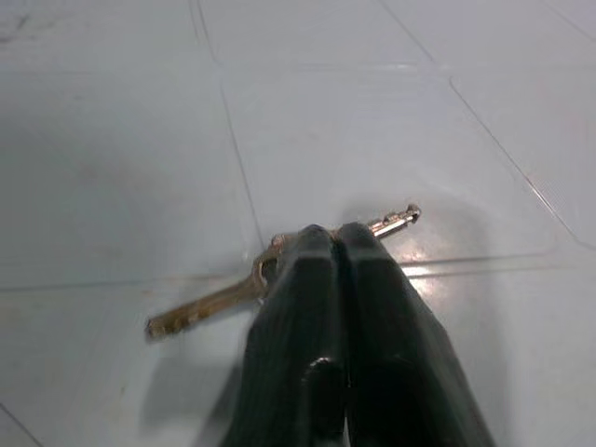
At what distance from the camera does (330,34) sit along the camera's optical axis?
8.04 inches

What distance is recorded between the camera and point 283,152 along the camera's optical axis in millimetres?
146

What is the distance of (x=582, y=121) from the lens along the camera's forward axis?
17.3 centimetres

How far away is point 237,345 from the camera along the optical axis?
9.9cm

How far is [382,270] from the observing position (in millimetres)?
74

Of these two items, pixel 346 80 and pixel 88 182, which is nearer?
pixel 88 182

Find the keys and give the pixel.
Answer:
(216, 300)

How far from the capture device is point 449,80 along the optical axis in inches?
7.33

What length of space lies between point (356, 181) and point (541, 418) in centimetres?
8.7

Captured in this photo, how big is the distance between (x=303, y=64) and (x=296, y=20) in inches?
1.72

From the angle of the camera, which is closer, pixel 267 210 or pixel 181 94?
pixel 267 210

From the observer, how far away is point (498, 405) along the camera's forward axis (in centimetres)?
9.5

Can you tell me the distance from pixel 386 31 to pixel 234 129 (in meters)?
0.119

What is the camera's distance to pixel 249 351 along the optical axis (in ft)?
0.224

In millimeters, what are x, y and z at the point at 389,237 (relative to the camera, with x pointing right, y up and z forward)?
(31, -6, 125)

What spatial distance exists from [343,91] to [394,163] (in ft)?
0.158

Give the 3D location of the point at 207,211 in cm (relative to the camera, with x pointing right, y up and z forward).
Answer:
(-3.0, 0.3, 12.6)

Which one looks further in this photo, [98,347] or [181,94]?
[181,94]
